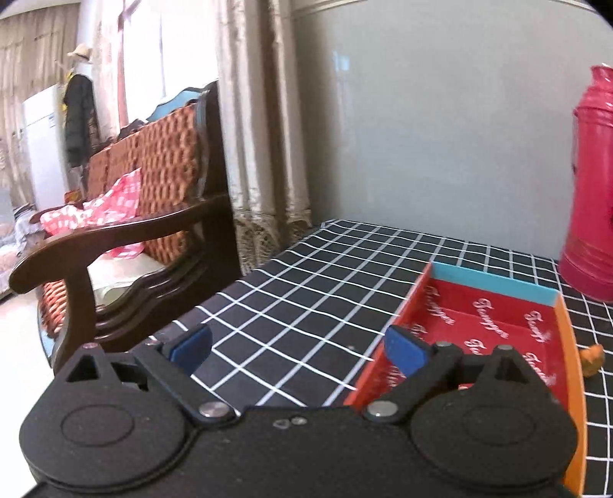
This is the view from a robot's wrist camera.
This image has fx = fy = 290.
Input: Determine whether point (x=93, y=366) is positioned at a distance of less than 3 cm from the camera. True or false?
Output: False
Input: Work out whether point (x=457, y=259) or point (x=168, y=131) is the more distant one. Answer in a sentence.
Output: Between point (x=457, y=259) and point (x=168, y=131), the one lying at greater depth is point (x=168, y=131).
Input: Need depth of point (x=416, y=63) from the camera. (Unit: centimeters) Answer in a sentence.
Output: Point (x=416, y=63) sits 42.5 cm from the camera.
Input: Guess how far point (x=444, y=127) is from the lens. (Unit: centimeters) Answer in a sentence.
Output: Looking through the camera, point (x=444, y=127) is about 44.9 cm away.
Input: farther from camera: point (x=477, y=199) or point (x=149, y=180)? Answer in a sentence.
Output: From the camera's viewpoint, the farther of point (x=477, y=199) and point (x=149, y=180) is point (x=149, y=180).
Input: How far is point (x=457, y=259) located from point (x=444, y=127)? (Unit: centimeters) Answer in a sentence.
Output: In the real scene, point (x=457, y=259) and point (x=444, y=127) are separated by 25.2 cm, point to point.
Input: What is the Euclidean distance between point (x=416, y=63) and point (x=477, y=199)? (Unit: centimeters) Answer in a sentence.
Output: The distance from point (x=416, y=63) to point (x=477, y=199) is 29.0 cm.
